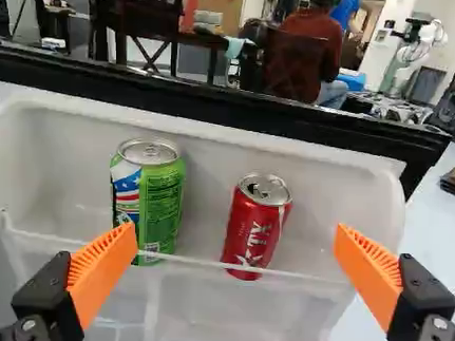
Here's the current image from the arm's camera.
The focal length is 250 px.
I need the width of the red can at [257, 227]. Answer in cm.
4.8

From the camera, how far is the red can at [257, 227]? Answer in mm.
224

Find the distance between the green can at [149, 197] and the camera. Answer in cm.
20.6

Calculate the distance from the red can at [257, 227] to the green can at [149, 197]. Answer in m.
0.095

